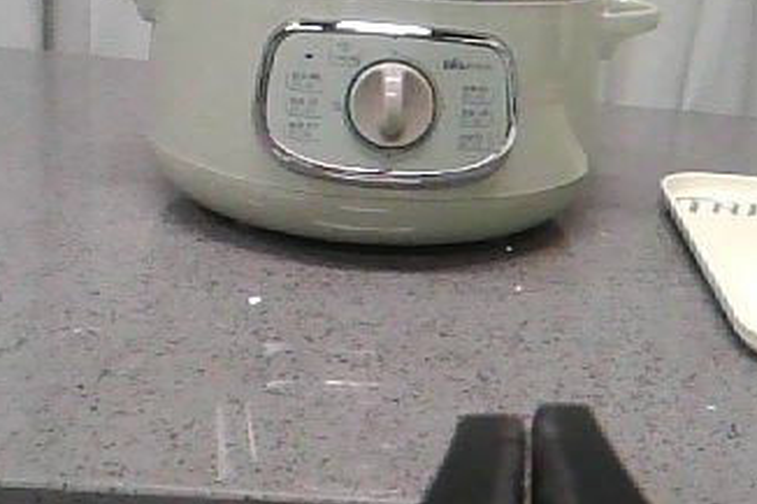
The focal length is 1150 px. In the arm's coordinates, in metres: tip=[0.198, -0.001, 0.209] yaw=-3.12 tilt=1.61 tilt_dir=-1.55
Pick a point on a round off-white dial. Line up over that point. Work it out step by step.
Round off-white dial: at (393, 105)
Going straight down, the gripper lands: below the image
Offset right in the image ≈ -0.040 m
Offset up in the image ≈ 0.391 m
Image right, in the arm's axes = (cos(yaw), sin(yaw)) = (cos(-3.12), sin(-3.12)) = (-1.000, -0.022)
Image up, in the arm's axes = (-sin(yaw), cos(yaw)) = (0.022, -1.000)
Move = offset right · image right + offset up · image up = -0.040 · (-1.000, -0.022) + 0.391 · (0.022, -1.000) = (0.049, -0.390) m
New position = tip + move = (0.198, -0.001) + (0.049, -0.390) = (0.247, -0.391) m
Distance to move = √(0.049² + (-0.390)²) = 0.393 m
Lined up before the move (within 0.02 m)? 0.393 ≥ 0.02, so no
